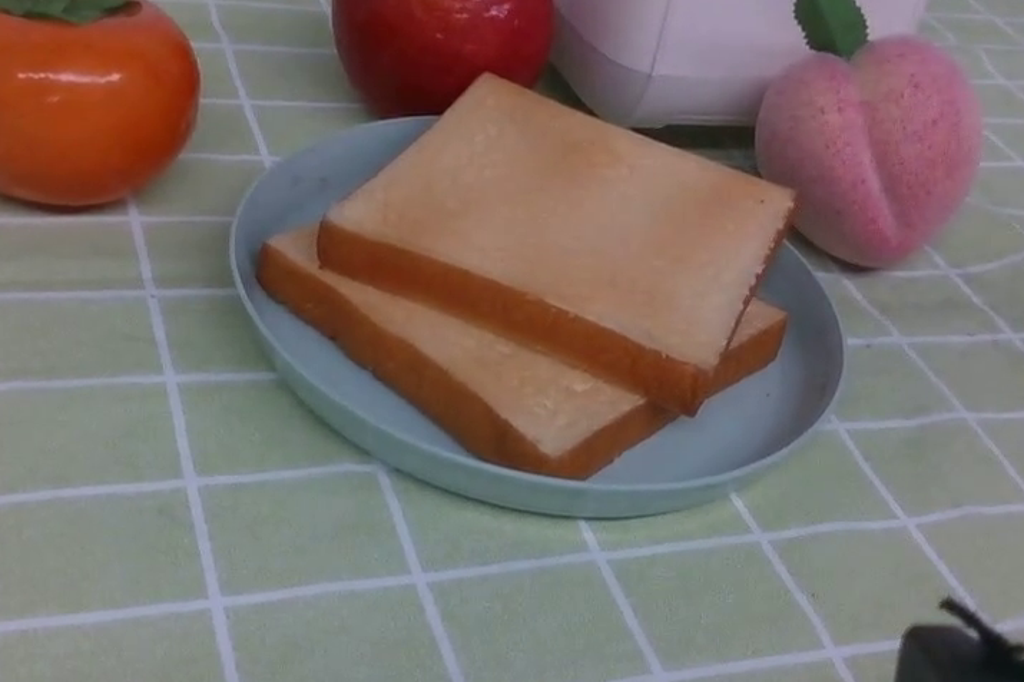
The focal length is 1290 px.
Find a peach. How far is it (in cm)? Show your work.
Location: (871, 112)
Endpoints: (806, 238), (930, 42)
Size in the image = √((930 - 806)² + (238 - 42)²) = 232 px
True size ≈ 7.6 cm
Distance = focal length · true size / size in the image = 1290 · 7.6 / 232 = 42.3 cm
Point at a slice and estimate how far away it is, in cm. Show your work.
Location: (585, 238)
Endpoints: (393, 161), (745, 307)
Size in the image = √((745 - 393)² + (307 - 161)²) = 381 px
True size ≈ 11.0 cm
Distance = focal length · true size / size in the image = 1290 · 11.0 / 381 = 37.2 cm
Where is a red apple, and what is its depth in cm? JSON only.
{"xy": [444, 9], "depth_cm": 43.1}
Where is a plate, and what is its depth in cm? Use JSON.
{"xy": [712, 453], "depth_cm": 35.9}
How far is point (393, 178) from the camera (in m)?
0.373
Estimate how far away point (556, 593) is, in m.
0.310
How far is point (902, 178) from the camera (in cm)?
42.9
